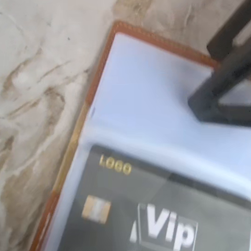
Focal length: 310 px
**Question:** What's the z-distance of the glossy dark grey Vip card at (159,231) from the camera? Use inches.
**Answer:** ~5.5 in

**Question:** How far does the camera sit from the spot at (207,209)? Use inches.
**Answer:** ~5.8 in

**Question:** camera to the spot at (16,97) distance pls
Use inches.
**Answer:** ~6.2 in

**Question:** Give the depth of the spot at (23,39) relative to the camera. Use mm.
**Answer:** ~170 mm

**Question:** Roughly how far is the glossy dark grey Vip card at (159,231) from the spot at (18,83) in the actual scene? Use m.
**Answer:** ~0.096 m

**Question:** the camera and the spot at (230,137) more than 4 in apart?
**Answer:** Yes

